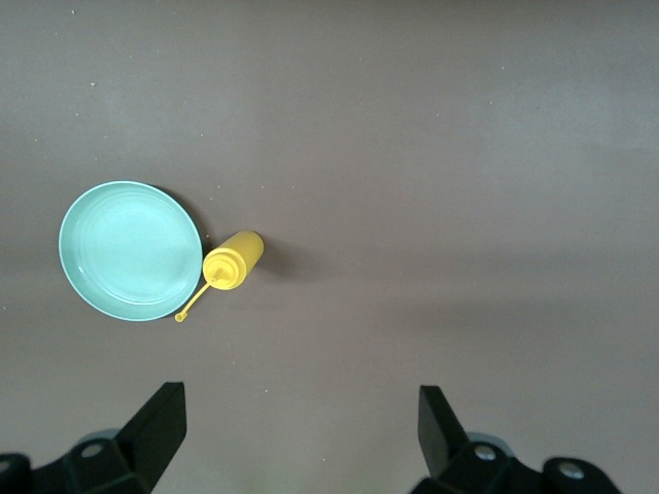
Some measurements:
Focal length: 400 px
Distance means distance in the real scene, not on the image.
Q: Compute the norm of the vector from the spot at pixel x=249, y=179 to the spot at pixel x=207, y=186.
A: 2.4 inches.
Q: How far does the spot at pixel x=249, y=179 lie from the point of view of this shot?
A: 21.7 inches.
Q: What's farther from the viewpoint: the spot at pixel x=192, y=454 or the spot at pixel x=207, y=186?
A: The spot at pixel x=192, y=454.
Q: What's the distance to the spot at pixel x=98, y=423 from the camera position?
A: 24.8 inches.
Q: What's the camera depth reading for the spot at pixel x=315, y=163?
A: 21.5 inches.
Q: the depth at the spot at pixel x=298, y=459?
A: 25.3 inches.
Q: Say the depth of the spot at pixel x=447, y=443.
A: 4.5 inches.
